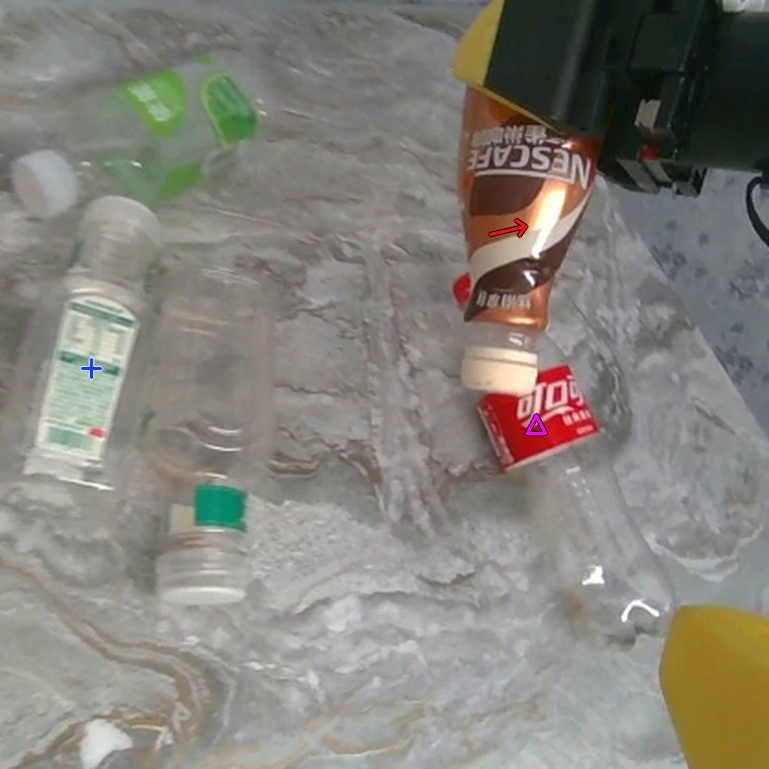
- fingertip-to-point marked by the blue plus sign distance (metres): 0.236
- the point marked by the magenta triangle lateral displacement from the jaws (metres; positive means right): 0.134
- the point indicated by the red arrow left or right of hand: right
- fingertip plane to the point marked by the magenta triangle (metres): 0.300
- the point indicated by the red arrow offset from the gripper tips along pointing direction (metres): 0.231
